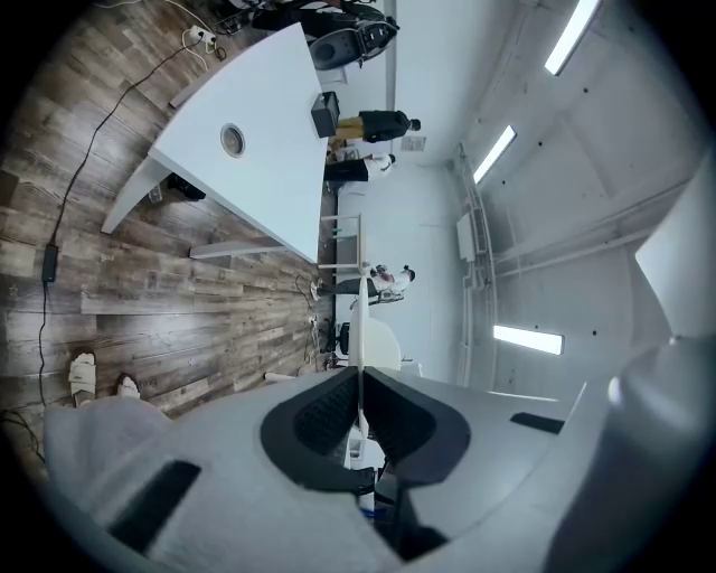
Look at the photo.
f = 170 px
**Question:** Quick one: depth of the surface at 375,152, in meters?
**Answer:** 3.406 meters

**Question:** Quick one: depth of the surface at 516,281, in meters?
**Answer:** 2.309 meters

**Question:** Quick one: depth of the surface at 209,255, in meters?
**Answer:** 0.661 meters

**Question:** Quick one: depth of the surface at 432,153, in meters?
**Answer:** 3.311 meters

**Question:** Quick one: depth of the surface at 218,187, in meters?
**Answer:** 0.192 meters

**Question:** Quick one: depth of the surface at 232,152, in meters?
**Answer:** 0.200 meters

